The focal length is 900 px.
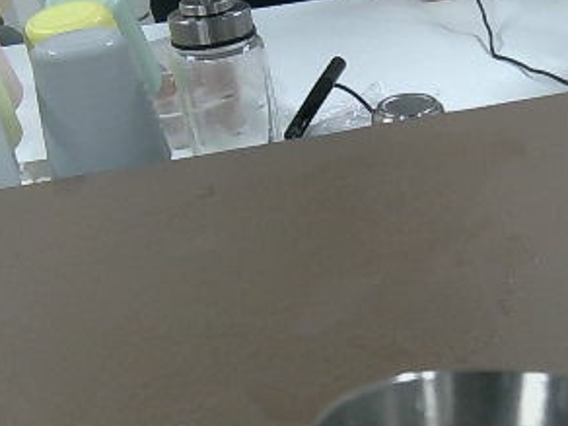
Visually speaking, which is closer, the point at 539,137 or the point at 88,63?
the point at 539,137

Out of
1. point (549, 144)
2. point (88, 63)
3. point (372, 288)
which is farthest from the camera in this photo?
point (88, 63)

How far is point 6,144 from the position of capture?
21.76 inches

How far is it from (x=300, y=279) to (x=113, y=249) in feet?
0.333

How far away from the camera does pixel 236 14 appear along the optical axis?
56.0 centimetres

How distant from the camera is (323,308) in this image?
376mm

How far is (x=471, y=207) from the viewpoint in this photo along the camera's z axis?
0.431 m

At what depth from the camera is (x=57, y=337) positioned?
1.277 feet

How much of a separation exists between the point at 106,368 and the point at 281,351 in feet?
0.225

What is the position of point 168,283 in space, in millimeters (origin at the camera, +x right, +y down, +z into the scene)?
(-51, 31, 413)

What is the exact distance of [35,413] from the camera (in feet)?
1.135

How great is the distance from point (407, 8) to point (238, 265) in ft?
2.457

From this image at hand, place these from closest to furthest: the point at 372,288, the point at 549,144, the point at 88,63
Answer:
the point at 372,288
the point at 549,144
the point at 88,63

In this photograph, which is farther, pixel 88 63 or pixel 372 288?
pixel 88 63

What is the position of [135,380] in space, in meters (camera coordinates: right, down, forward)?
(-0.056, 0.064, 0.354)

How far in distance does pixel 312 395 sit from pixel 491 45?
69.0cm

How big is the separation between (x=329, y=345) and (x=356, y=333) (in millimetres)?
13

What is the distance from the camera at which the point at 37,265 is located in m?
0.446

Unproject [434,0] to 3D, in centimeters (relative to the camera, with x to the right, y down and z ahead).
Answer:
(18.5, -26.1, 111.3)

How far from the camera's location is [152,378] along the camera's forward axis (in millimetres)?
353

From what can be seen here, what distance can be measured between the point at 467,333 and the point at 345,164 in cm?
17.3

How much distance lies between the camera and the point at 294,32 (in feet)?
3.524
